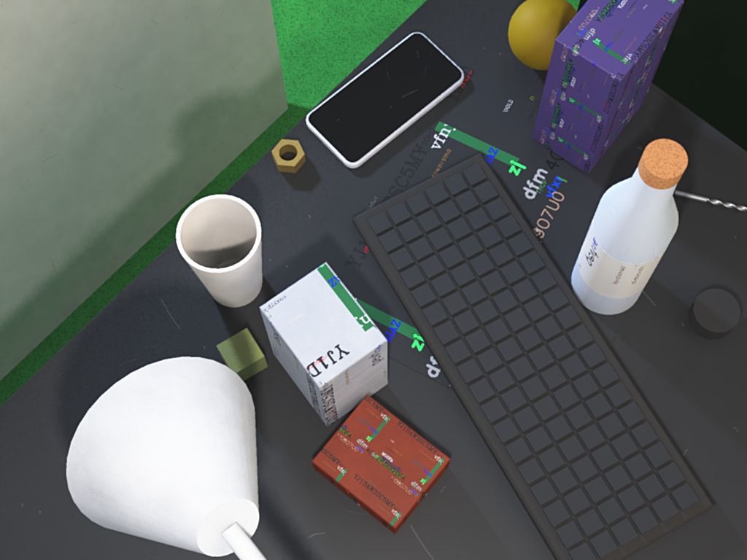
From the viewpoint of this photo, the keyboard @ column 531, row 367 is 96.1 cm away.
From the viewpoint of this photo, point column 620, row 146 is 105.2 cm away.
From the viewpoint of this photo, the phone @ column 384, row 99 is 106.3 cm away.
